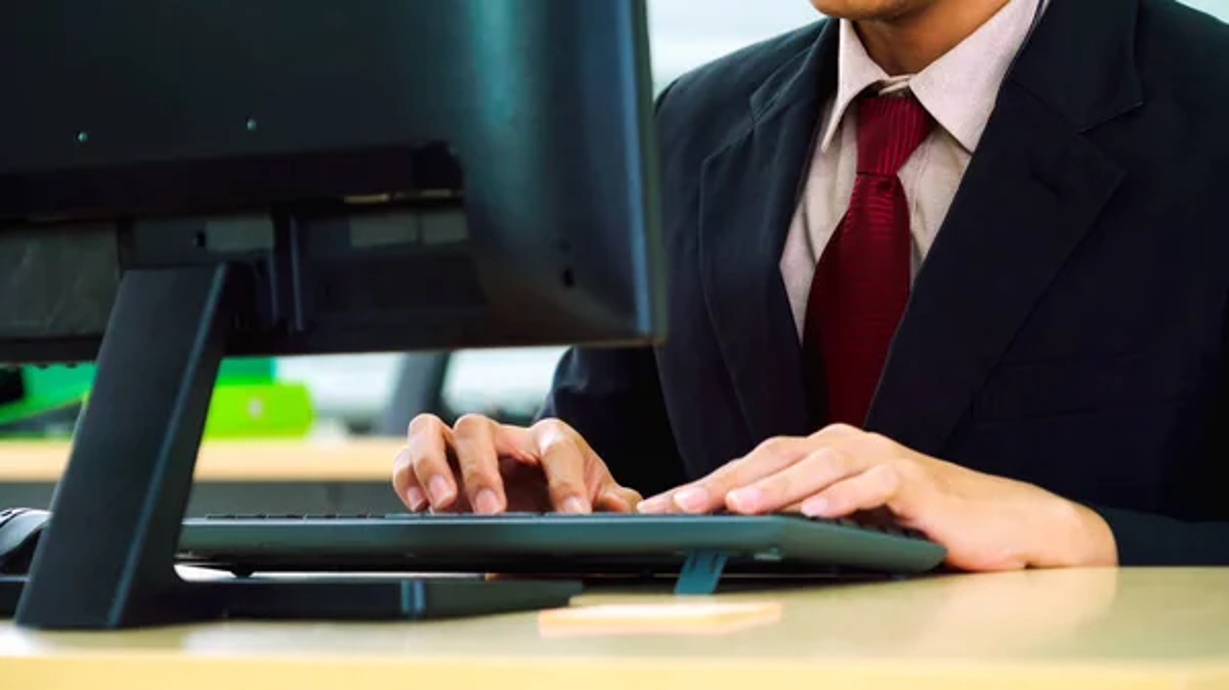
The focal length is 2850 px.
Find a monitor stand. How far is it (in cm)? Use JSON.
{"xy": [156, 486], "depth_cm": 108.2}
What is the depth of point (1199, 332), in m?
1.519
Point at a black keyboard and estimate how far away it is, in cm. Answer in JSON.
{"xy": [549, 545], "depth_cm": 114.5}
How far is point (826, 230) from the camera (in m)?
1.632
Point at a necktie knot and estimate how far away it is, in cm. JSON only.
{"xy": [890, 134], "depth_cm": 158.7}
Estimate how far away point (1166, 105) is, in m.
1.548
